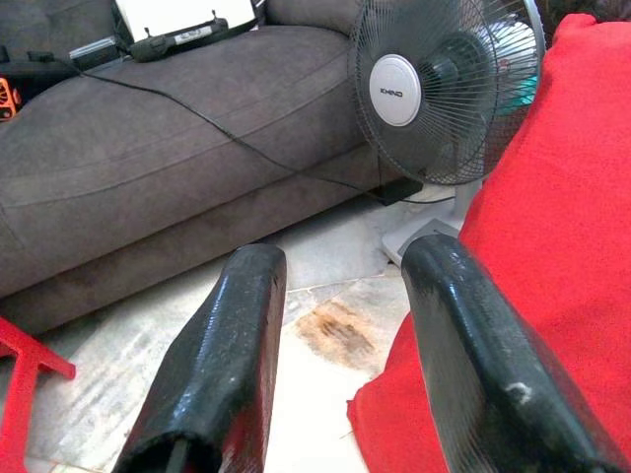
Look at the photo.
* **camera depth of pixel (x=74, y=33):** 960 mm.
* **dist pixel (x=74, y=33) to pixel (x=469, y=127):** 950 mm.
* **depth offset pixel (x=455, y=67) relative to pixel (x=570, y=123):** 206 mm.
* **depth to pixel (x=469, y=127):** 565 mm.
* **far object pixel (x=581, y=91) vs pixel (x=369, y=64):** Pixel (x=369, y=64).
